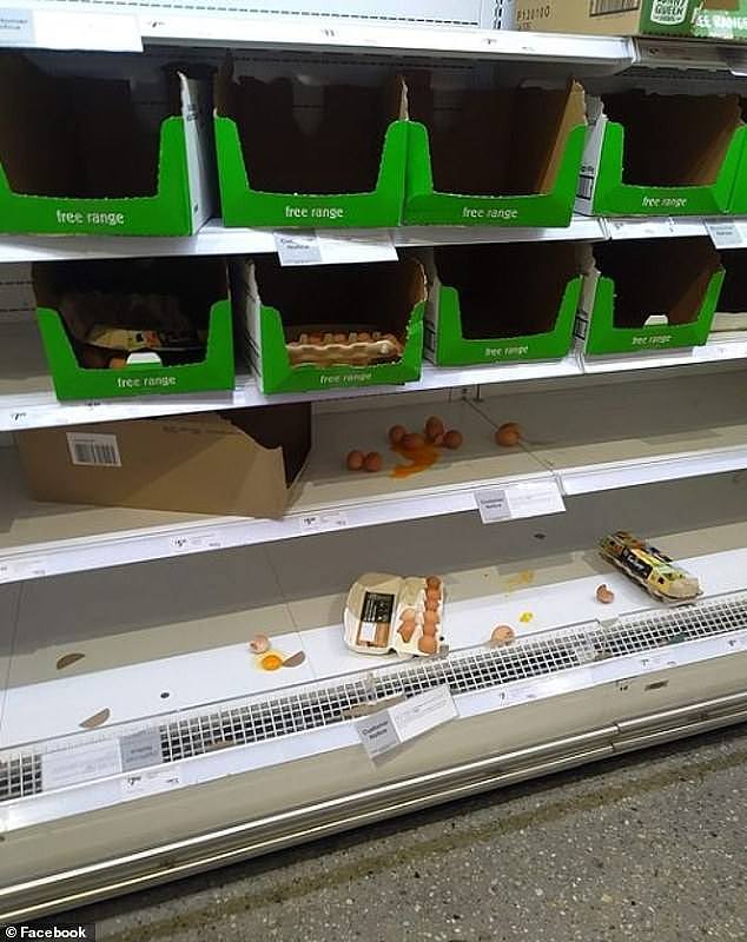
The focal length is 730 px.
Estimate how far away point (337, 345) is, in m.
1.165
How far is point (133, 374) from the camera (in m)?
1.070
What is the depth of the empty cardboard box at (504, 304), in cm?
143.6
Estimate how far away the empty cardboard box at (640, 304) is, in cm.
142.2
